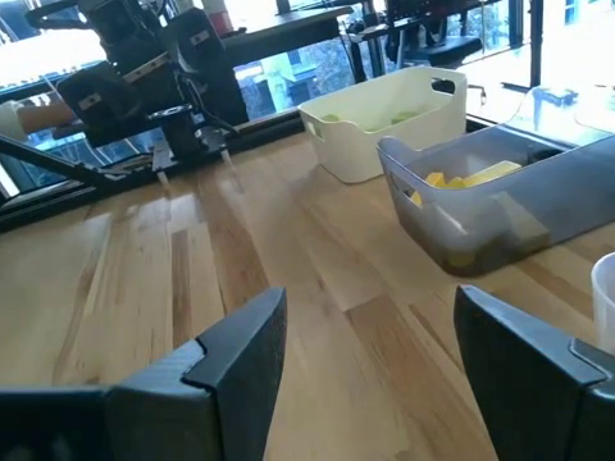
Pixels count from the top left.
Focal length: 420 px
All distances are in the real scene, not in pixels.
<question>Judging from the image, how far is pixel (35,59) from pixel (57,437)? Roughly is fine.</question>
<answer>Going straight from pixel (35,59) to pixel (57,437) covers 3591 mm.</answer>
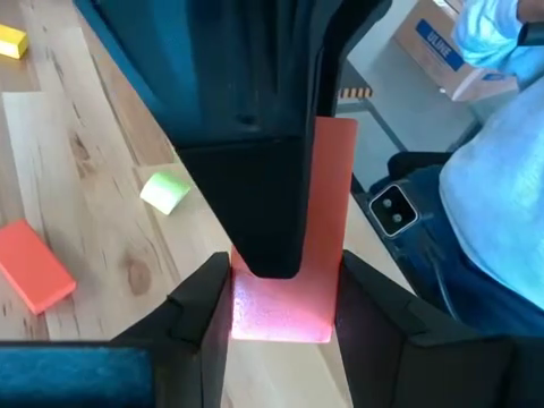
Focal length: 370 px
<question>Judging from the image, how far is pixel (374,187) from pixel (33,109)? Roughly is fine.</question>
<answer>Going straight from pixel (374,187) to pixel (33,109) covers 356 mm.</answer>
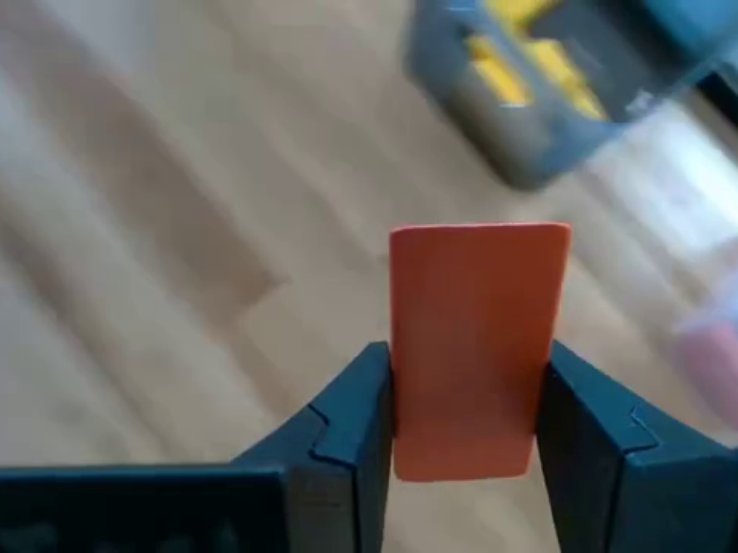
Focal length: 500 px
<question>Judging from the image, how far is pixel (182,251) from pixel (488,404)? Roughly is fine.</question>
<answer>Going straight from pixel (182,251) to pixel (488,404) covers 192 mm.</answer>
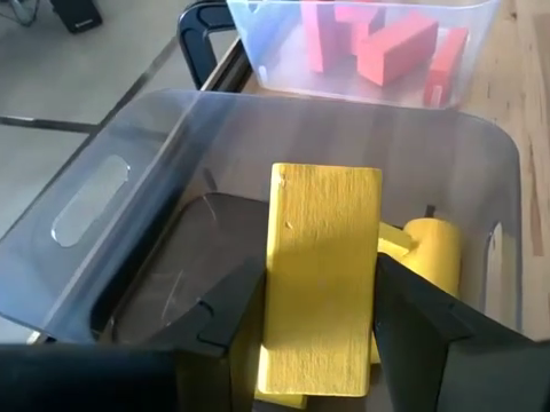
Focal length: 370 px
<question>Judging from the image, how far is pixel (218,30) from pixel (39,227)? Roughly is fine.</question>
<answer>Going straight from pixel (218,30) to pixel (39,227) covers 279 mm.</answer>
